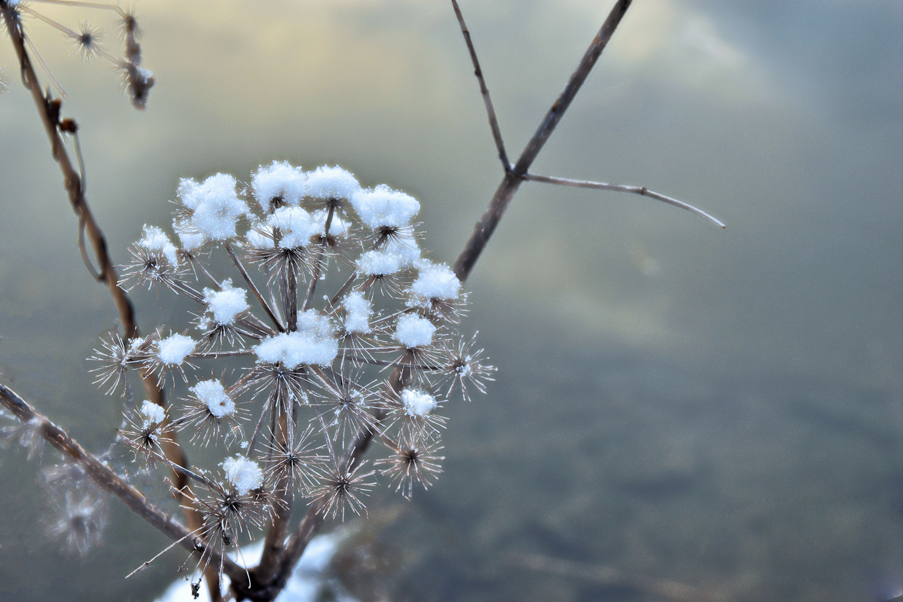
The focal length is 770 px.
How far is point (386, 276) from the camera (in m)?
0.20
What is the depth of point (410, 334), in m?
0.20
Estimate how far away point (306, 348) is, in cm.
18.1
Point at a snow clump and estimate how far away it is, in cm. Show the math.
Pixel: (212, 205)
Edge pixels: (190, 178), (235, 234)
Size in the image = sqrt((235 - 190)^2 + (234 - 178)^2) = 72 px
Physical size: about 1.8 cm
Distance = focal length * physical size / size in the image = 770 * 1.8 / 72 = 19.2 cm
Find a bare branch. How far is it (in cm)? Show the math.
Pixel: (626, 189)
Edge pixels: (525, 173), (725, 226)
Size in the image = sqrt((725 - 525)^2 + (226 - 173)^2) = 207 px
Physical size: about 5.3 cm
Distance = focal length * physical size / size in the image = 770 * 5.3 / 207 = 19.7 cm
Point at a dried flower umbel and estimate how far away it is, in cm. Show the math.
Pixel: (297, 345)
Edge pixels: (236, 548), (330, 169)
Size in the image = sqrt((330 - 236)^2 + (548 - 169)^2) = 390 px
Physical size: about 9.9 cm
Distance = focal length * physical size / size in the image = 770 * 9.9 / 390 = 19.5 cm
